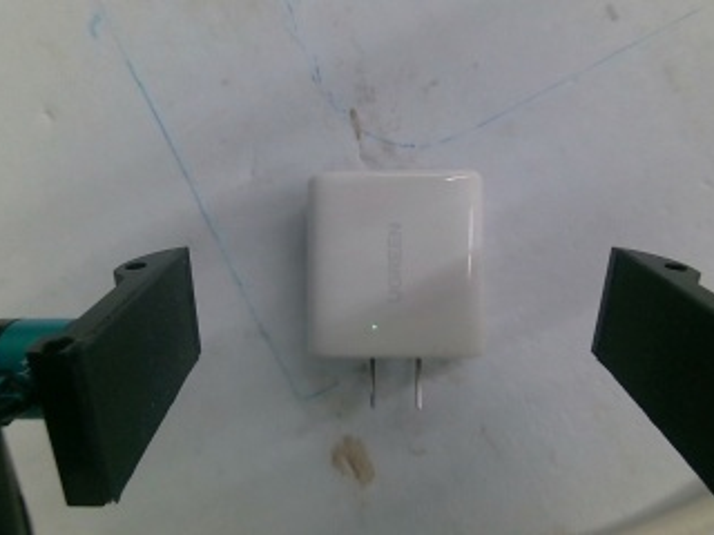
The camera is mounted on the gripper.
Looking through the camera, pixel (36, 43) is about 161 millimeters away.
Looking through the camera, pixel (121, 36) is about 160 millimeters away.
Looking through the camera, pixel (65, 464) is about 68 millimeters away.
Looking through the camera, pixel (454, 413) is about 148 millimeters away.
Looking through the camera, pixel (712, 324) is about 75 millimeters away.
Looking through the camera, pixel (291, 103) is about 155 millimeters away.
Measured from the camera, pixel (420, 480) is 147 millimeters away.
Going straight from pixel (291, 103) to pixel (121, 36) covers 62 millimeters.
